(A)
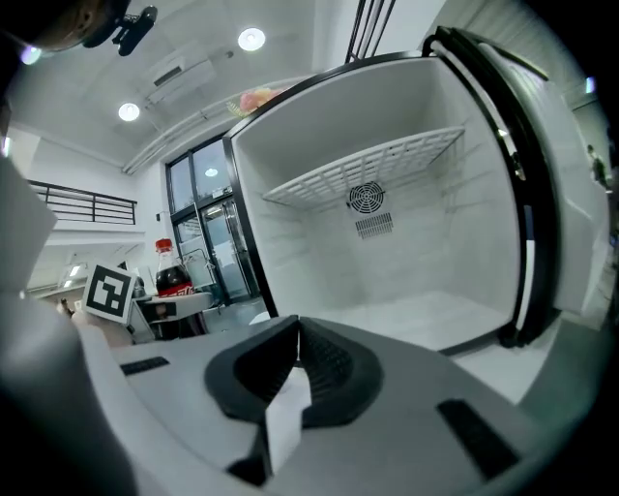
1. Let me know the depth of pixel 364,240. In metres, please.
Its depth is about 0.353 m.
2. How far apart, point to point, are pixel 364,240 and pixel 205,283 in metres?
Estimated: 3.986 m.
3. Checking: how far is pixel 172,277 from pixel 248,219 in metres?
Just about 0.156 m.
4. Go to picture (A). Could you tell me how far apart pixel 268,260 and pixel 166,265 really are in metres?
0.173 m
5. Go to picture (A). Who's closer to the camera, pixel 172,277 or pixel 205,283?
Pixel 172,277.
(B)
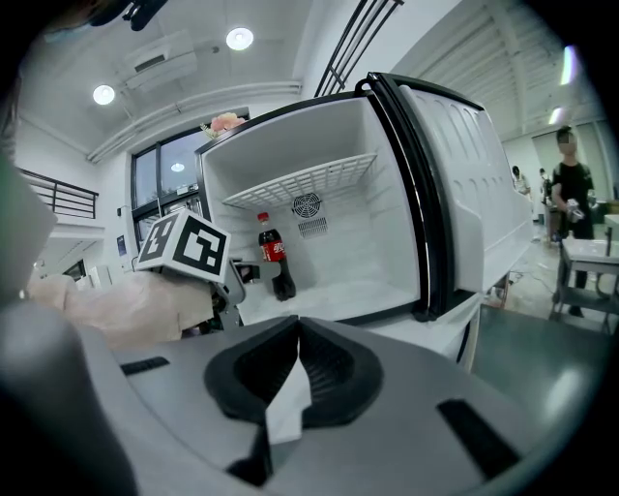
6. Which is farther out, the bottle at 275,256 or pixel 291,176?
Looks like the bottle at 275,256.
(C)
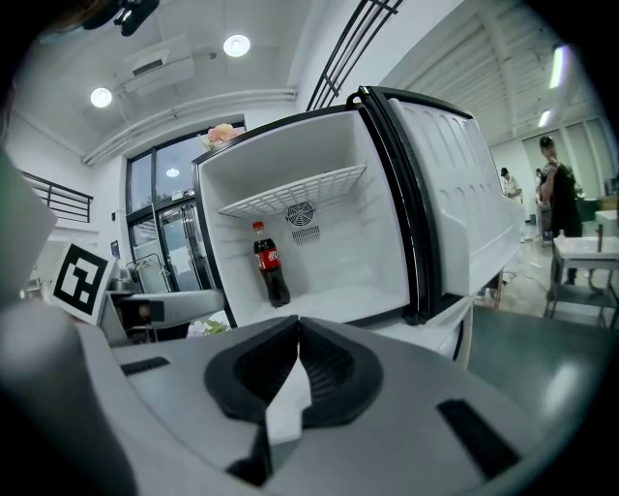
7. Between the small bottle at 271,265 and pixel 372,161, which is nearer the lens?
pixel 372,161
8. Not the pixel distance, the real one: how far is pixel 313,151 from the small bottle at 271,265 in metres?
The distance is about 0.315 m.
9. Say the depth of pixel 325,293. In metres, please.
Its depth is about 0.418 m.
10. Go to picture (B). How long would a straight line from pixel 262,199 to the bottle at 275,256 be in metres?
Looks like 0.155 m.
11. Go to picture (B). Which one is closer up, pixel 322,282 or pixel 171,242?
It looks like pixel 171,242 is nearer.
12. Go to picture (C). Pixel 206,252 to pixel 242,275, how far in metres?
Best guess: 0.109 m.
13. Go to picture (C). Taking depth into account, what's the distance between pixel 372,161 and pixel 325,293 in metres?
~0.355 m
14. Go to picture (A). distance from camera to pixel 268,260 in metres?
I'd say 0.224 m.
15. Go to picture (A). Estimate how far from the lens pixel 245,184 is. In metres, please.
Roughly 0.215 m from the viewpoint.
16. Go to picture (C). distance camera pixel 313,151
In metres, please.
Maybe 0.334 m.
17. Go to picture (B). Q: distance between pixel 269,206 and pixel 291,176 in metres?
Somewhere around 0.192 m.
